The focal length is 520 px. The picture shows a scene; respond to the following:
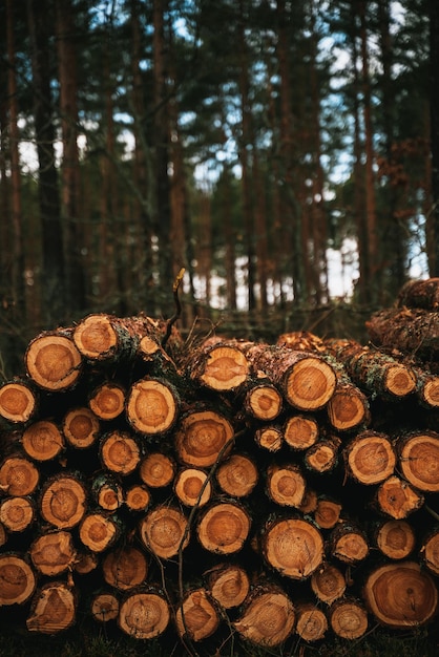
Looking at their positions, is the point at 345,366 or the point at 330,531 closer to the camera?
the point at 330,531

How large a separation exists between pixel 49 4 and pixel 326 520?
1113 centimetres

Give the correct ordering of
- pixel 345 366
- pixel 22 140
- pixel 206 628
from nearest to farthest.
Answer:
pixel 206 628 → pixel 345 366 → pixel 22 140

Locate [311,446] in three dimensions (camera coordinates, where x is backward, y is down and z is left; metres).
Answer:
(-3.25, 0.74, -0.57)

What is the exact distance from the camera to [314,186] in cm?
1631

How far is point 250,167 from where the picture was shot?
17.7 meters

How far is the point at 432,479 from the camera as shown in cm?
323

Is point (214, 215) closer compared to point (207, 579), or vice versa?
point (207, 579)

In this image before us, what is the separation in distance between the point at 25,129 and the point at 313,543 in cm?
1028

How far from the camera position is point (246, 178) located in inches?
628

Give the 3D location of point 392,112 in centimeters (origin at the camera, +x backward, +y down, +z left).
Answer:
(-1341, -558, -447)

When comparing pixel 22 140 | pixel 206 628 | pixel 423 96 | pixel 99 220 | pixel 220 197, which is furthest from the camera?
pixel 220 197

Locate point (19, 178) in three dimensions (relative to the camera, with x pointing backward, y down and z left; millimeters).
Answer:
(-13219, -3812, 5096)

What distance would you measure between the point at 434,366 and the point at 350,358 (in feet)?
2.02

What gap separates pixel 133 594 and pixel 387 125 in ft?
42.7

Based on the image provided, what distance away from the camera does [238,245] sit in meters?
28.3

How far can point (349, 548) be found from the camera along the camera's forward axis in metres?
3.27

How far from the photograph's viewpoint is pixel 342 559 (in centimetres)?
326

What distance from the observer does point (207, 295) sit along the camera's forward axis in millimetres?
19016

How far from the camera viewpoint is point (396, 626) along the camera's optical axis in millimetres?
3229

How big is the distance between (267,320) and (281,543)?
17.5 feet

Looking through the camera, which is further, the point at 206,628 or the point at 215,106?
the point at 215,106

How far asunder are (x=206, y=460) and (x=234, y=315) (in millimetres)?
6667
